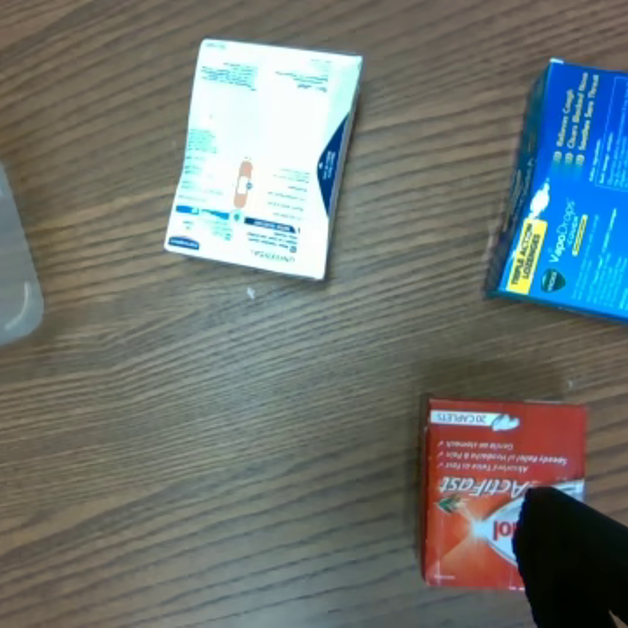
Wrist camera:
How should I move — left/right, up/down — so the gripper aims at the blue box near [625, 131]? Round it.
Needs 0.18 m right and 0.04 m up to point at the blue box near [625, 131].

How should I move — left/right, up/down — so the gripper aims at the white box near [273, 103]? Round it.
Needs 0.02 m right and 0.05 m up to point at the white box near [273, 103].

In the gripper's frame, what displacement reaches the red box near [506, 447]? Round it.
The fingertips will meet the red box near [506, 447] after a gripper-frame move of 0.12 m right, 0.09 m down and 0.14 m forward.

